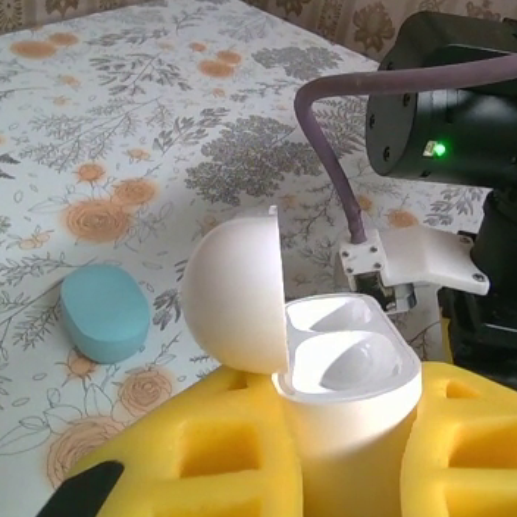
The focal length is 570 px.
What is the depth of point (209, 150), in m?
0.503
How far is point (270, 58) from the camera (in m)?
0.697
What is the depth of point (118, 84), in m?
0.555
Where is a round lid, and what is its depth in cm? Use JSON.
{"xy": [234, 278], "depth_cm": 7.5}
